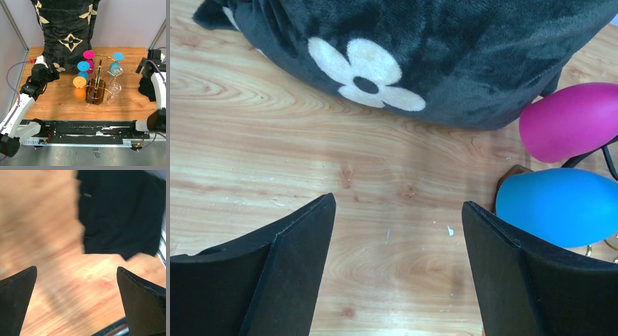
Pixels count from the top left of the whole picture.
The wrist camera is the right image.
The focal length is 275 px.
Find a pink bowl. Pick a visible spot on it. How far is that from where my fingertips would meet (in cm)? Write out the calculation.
Where the fingertips would meet: at (396, 204), depth: about 14.9 cm
Pink bowl: at (569, 120), depth: about 28.6 cm
Forward = object depth - fingertip depth = 28.6 - 14.9 = 13.7 cm
Right of the fingertips: about 18.2 cm
Down from the fingertips: about -7.1 cm
Total distance = sqrt(forward^2 + right^2 + down^2) = sqrt(13.7^2 + 18.2^2 + (-7.1)^2) = 23.9 cm
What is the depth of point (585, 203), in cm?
22.2
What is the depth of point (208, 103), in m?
0.332
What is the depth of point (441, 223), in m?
0.395
